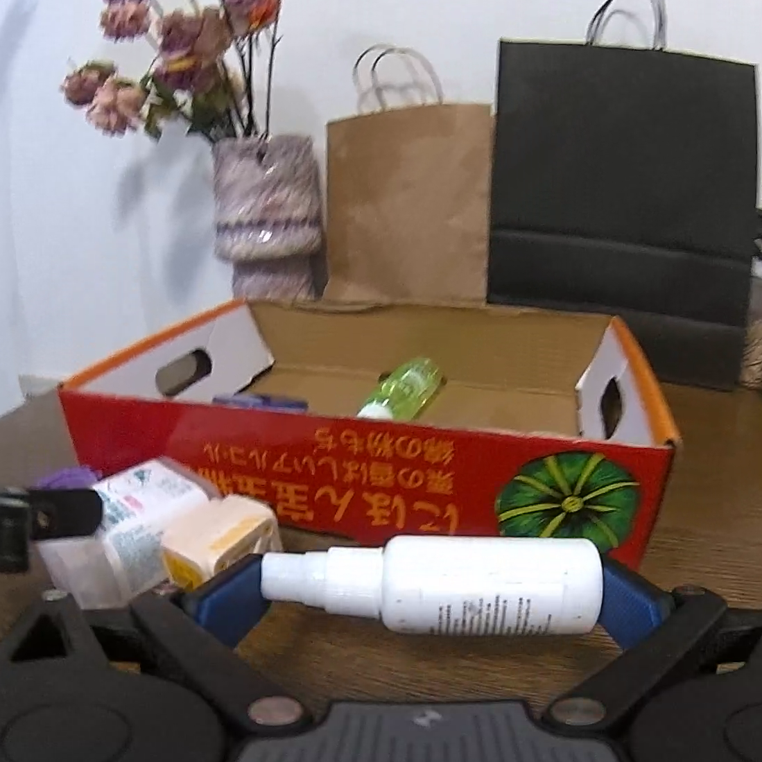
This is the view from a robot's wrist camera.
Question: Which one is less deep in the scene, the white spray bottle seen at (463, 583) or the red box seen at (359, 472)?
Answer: white spray bottle

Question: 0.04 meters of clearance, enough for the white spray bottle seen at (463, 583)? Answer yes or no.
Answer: yes

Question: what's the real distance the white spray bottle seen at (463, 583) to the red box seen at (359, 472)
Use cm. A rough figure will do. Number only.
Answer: 11

